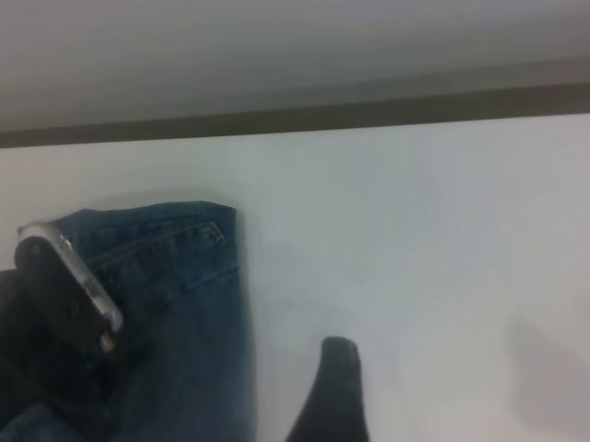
range to the pants @ <184, 304> (cm) = 49.7
less depth (the surface at <479, 294> vs the surface at <161, 122>) = surface at <479, 294>
the surface at <278, 61> camera distance (cm) = 53.3
deeper object, the surface at <62, 30> vs the surface at <116, 92> = surface at <116, 92>
the surface at <311, 363> depth estimate (cm) = 46.7
depth at the surface at <211, 149> (cm) = 55.9
